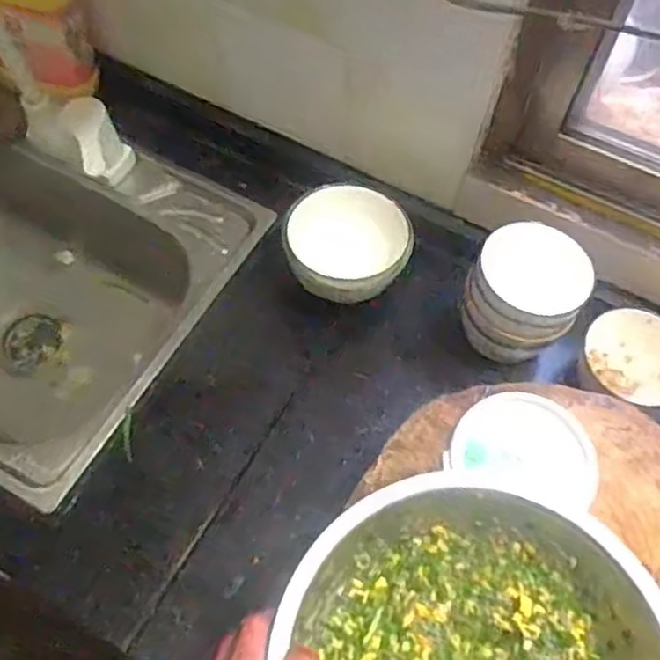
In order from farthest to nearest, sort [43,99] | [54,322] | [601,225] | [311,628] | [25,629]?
1. [54,322]
2. [43,99]
3. [601,225]
4. [25,629]
5. [311,628]

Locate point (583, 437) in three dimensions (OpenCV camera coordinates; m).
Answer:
(0.226, 0.096, 0.617)

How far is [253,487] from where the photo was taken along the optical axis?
0.651 metres

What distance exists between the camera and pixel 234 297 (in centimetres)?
76.2

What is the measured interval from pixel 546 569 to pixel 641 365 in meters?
0.271

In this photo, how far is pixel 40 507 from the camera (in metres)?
0.638

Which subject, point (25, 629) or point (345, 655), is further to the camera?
point (25, 629)

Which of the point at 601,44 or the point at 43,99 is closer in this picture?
the point at 601,44

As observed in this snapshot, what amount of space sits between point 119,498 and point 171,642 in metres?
0.139

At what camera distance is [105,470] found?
664 mm

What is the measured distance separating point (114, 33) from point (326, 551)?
2.190 feet

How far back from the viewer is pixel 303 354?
71.8 centimetres

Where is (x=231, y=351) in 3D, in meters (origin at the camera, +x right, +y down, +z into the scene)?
(-0.103, 0.023, 0.724)

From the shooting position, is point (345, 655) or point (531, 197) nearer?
point (345, 655)

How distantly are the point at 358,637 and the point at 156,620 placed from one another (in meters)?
0.193

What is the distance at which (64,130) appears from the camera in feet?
2.578

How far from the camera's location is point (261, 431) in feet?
2.224

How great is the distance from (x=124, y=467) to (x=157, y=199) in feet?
1.104

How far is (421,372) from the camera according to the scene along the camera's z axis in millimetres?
720

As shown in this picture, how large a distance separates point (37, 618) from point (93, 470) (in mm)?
134

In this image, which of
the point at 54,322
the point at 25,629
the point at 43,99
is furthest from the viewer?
the point at 54,322

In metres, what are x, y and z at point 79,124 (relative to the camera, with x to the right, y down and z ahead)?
(-0.276, -0.226, 0.763)

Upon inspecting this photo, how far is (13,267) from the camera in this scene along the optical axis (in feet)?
3.273
